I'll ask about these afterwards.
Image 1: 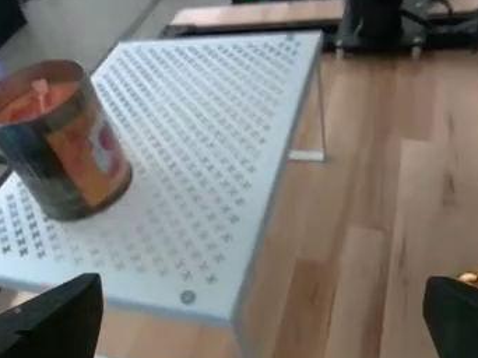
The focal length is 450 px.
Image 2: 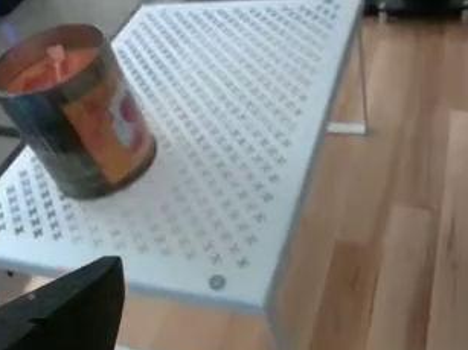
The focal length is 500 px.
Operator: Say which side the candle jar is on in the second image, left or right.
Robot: Left.
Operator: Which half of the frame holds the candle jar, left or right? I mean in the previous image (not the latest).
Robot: Left.
